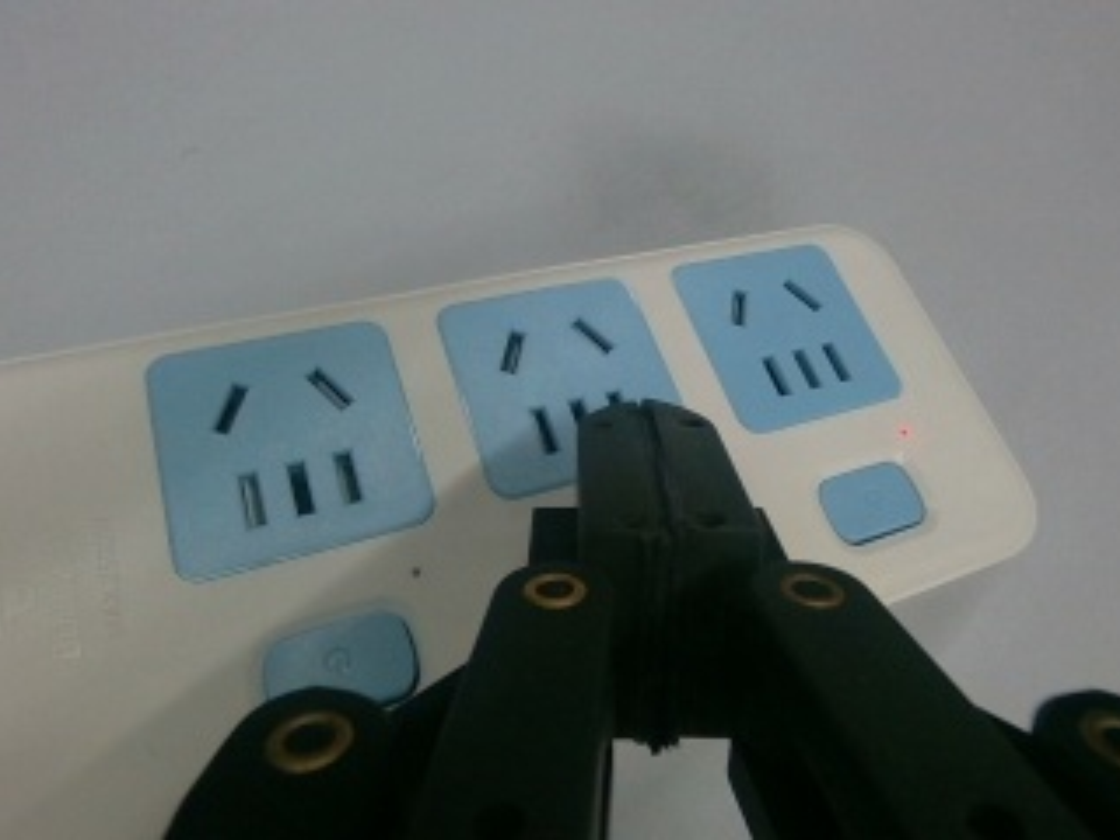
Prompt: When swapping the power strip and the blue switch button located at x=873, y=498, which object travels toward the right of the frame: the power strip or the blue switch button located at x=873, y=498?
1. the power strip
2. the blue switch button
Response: 1. the power strip

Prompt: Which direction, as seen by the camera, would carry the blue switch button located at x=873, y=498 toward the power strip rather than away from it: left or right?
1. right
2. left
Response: 2. left

